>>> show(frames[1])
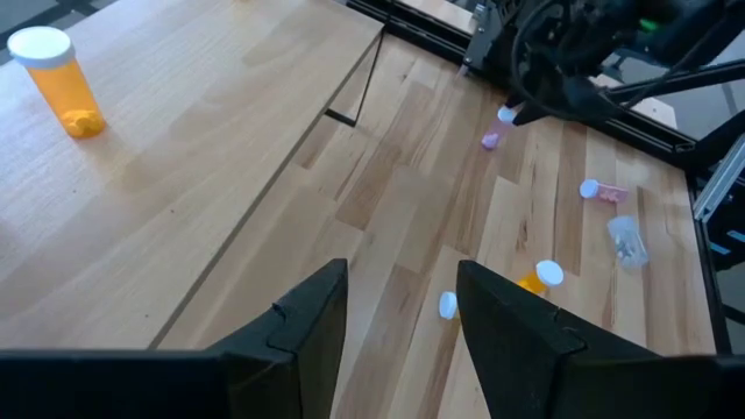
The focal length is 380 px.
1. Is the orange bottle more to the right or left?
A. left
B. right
A
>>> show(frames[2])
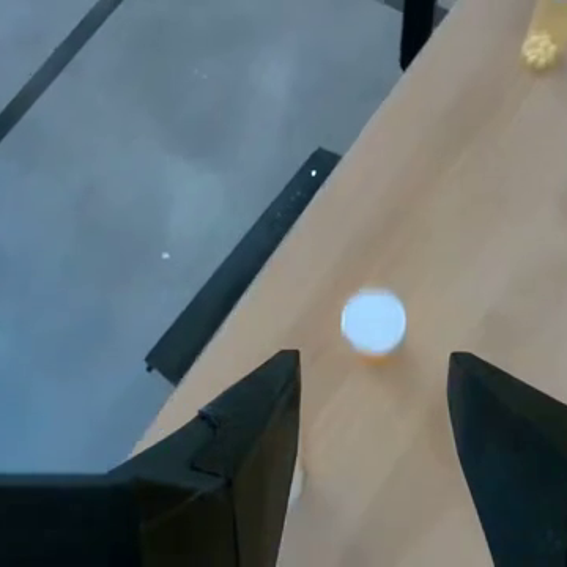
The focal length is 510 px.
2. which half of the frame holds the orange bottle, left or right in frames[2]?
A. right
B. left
A
